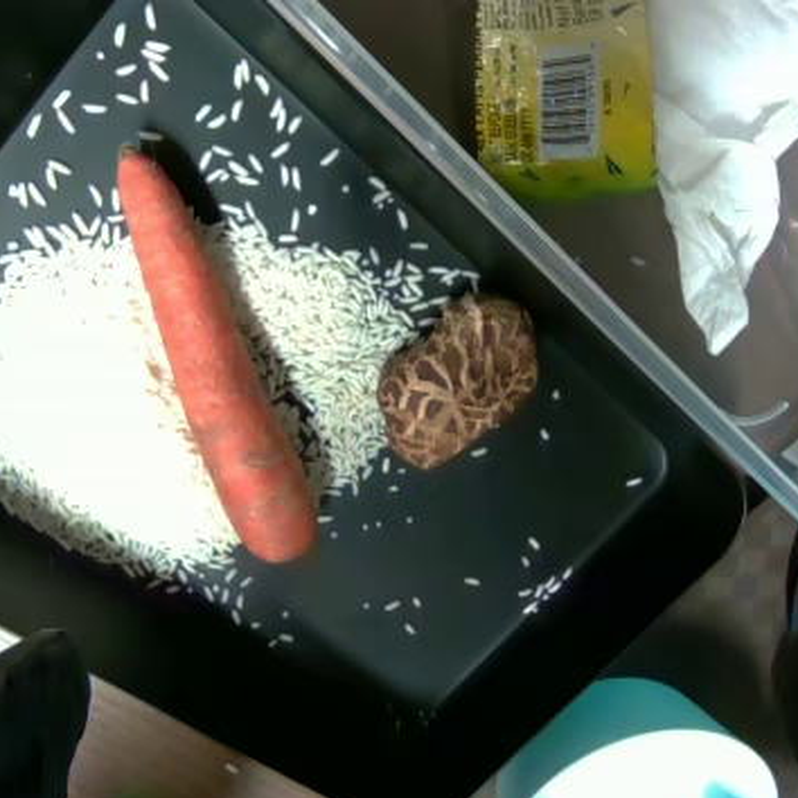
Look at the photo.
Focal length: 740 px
Q: Estimate the distance between the camera and the black tray at [386, 713]. (in centimeters) Number only.
A: 30.8
Q: How long is it, the carrot at [255, 470] in centimeters? Number only.
A: 13.2
Q: Width of the carrot at [255, 470] please. (in centimeters) Number only.
A: 2.2
Q: please estimate depth for the carrot at [255, 470]
(in centimeters) Number only.
A: 22.9
